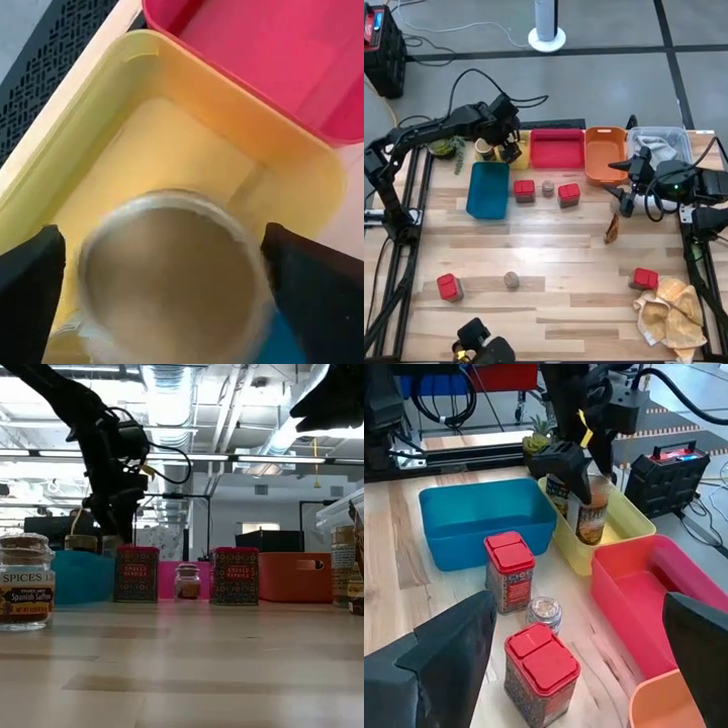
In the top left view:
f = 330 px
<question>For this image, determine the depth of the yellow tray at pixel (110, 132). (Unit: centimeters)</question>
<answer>Approximately 21.6cm</answer>
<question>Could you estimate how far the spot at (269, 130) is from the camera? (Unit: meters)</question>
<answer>Approximately 0.177m</answer>
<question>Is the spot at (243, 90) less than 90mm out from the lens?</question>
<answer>No</answer>
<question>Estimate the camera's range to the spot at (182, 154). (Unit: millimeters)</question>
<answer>Approximately 223mm</answer>
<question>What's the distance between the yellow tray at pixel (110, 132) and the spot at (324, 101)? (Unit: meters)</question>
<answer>Approximately 0.140m</answer>
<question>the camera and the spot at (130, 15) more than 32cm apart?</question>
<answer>No</answer>
